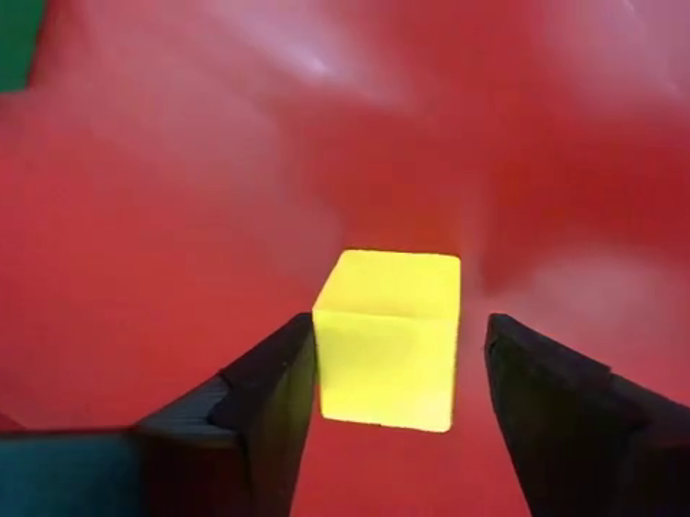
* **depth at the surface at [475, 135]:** 107 millimetres
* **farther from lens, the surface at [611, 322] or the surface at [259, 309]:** The surface at [259, 309]
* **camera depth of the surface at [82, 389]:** 177 millimetres
